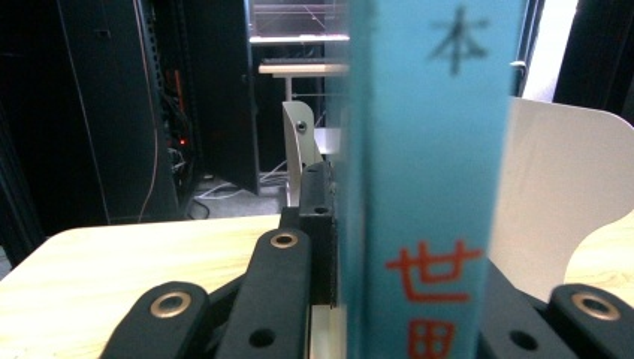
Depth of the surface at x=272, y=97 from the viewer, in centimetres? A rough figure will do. About 181 centimeters
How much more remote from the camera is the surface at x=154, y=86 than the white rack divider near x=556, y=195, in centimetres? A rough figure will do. About 97 centimeters
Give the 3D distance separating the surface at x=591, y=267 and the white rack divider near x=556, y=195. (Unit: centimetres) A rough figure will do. About 16 centimeters
